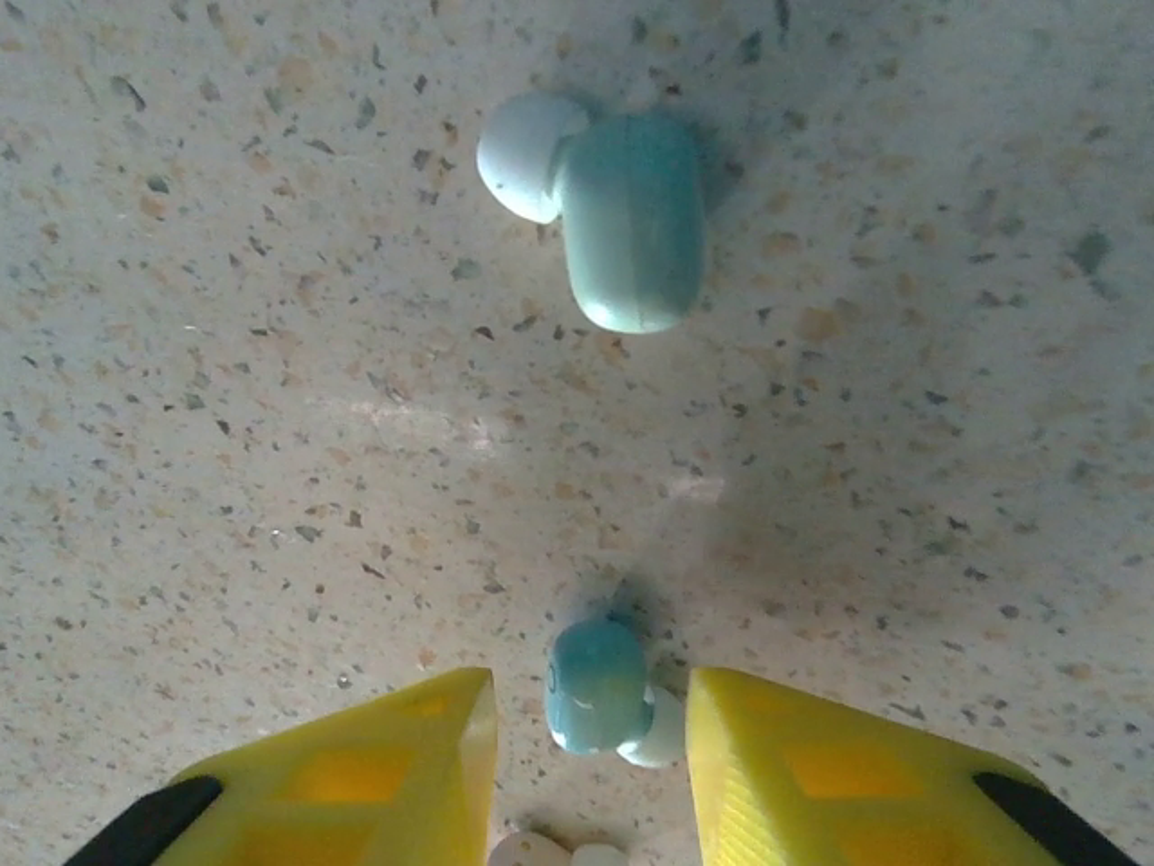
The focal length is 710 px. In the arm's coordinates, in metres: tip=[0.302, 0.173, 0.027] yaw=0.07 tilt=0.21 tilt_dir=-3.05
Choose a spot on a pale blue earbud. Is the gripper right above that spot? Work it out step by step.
Pale blue earbud: pixel (592, 681)
Spot straight below the gripper: (602, 656)
Gap right in the picture ~ -0.001 m
Gap up in the picture ~ -0.003 m
Picture right, in the arm's axes = (cos(yaw), sin(yaw)) = (cos(0.07), sin(0.07)) = (0.998, 0.070)
Picture up, in the arm's axes = (-sin(yaw), cos(yaw)) = (-0.070, 0.998)
Move = gap right * picture right + gap up * picture up = -0.001 * (0.998, 0.070) + (-0.003) * (-0.070, 0.998) = (-0.001, -0.003) m
New position = tip + move = (0.302, 0.173) + (-0.001, -0.003) = (0.301, 0.170) m
Distance to move = sqrt((-0.001)**2 + (-0.003)**2) = 0.003 m
Lined up (within 0.02 m)? 0.003 < 0.02, so yes
